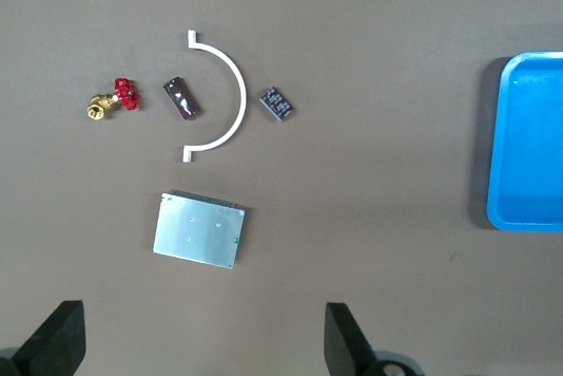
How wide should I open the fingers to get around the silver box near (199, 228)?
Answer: 130 mm
